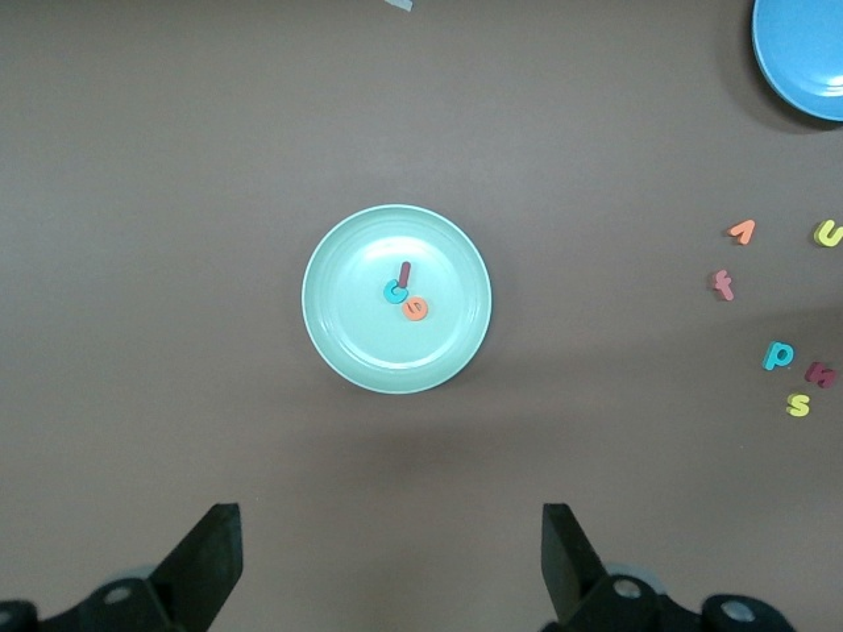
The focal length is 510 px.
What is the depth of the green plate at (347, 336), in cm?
53.1
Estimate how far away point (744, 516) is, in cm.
57.2
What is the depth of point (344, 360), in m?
0.546
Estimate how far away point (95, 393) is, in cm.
57.7
